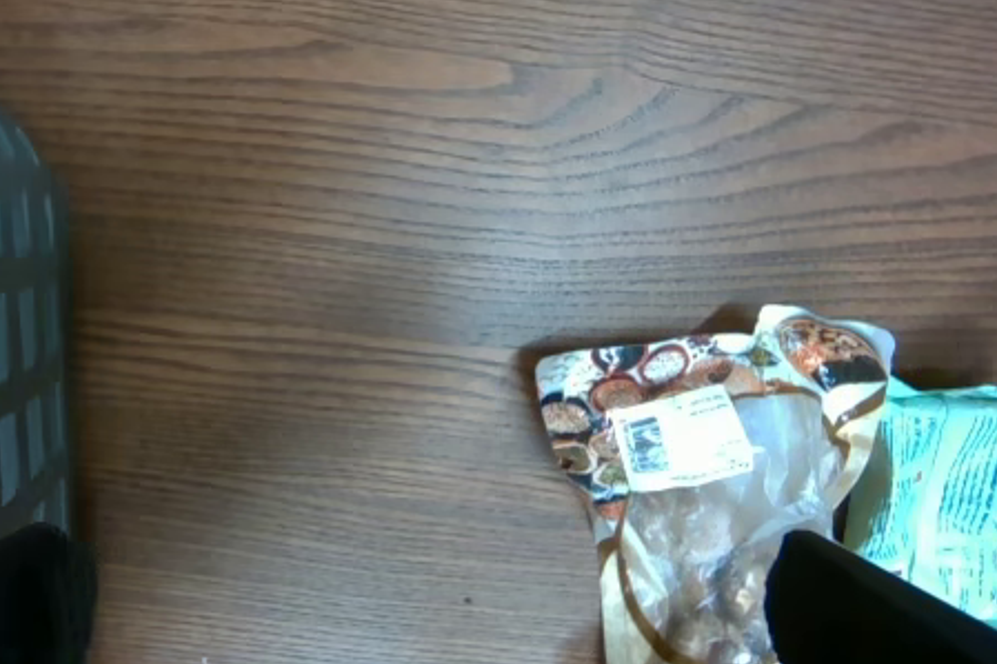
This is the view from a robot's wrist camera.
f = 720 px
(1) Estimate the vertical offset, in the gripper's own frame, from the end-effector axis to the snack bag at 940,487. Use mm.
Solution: Down 132 mm
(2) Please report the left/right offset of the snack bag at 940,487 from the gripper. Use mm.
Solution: Right 220 mm
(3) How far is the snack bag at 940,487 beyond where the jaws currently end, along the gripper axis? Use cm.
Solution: ~17.0 cm
